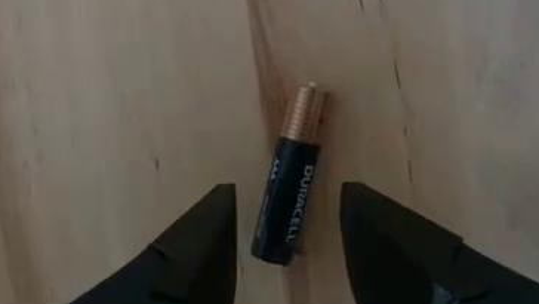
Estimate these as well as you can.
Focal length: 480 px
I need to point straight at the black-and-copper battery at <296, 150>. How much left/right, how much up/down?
Move 0.2 inches to the right and 0.4 inches up.
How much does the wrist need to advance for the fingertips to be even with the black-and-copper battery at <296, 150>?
About 0.4 inches along the axis.
